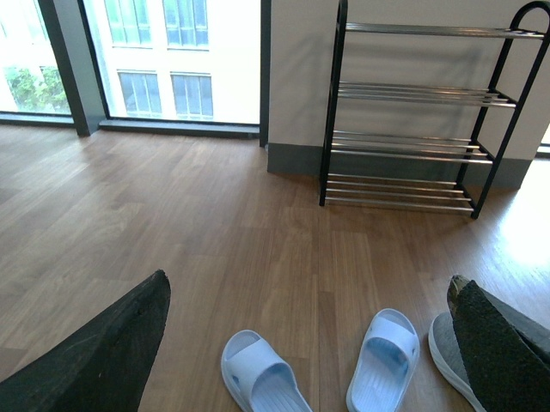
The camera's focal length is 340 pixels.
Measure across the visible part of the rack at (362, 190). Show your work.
Real size ≈ 50.4 cm
Edges: (329, 94), (521, 110)
Apparent size = √((521 - 329)² + (110 - 94)²) = 193 px
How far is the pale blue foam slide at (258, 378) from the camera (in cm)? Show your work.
Real size ≈ 10.9 cm
Edges: (230, 392), (289, 364)
Apparent size = √((289 - 230)² + (392 - 364)²) = 65 px
Distance = focal length · real size / apparent size = 340 · 10.9 / 65 = 57.0 cm
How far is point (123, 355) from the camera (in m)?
0.075
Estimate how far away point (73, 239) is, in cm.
94.4
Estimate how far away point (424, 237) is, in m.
0.964
